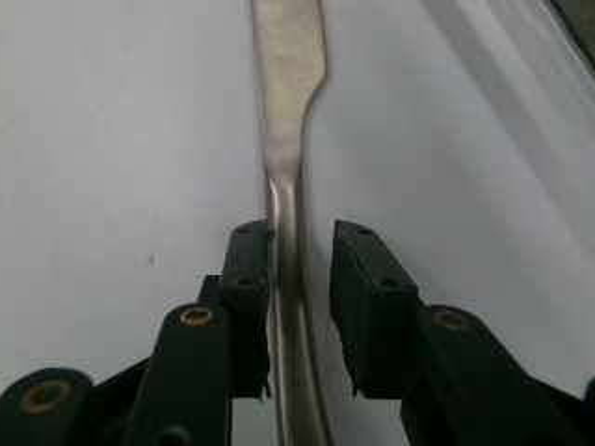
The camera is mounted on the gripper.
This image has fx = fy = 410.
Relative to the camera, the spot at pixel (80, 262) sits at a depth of 114 mm.
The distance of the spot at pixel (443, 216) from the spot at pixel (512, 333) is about 41 mm.
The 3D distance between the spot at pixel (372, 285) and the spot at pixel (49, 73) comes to 111 mm.
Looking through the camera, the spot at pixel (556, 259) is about 128 mm away.
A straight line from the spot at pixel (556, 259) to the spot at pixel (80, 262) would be 142 mm long.
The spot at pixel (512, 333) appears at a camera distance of 126 mm.
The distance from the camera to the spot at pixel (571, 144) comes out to 128 mm.
